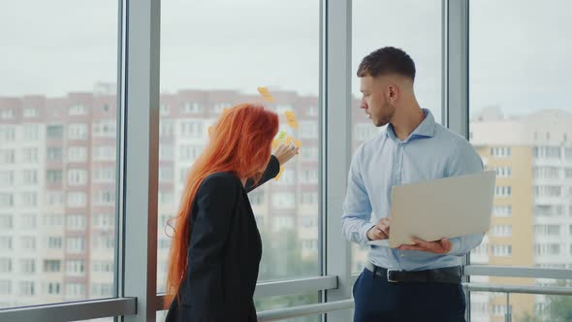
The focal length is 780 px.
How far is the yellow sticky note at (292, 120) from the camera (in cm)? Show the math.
Edge pixels: (287, 110), (294, 128)
Real size ≈ 9.1 cm
Apparent size = √((294 − 287)² + (128 − 110)²) = 19 px
Depth = focal length × real size ÷ apparent size = 780 × 9.1 ÷ 19 = 373.6 cm
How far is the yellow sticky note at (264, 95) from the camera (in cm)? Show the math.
Edge pixels: (260, 86), (271, 102)
Real size ≈ 8.8 cm
Apparent size = √((271 − 260)² + (102 − 86)²) = 19 px
Depth = focal length × real size ÷ apparent size = 780 × 8.8 ÷ 19 = 361.3 cm
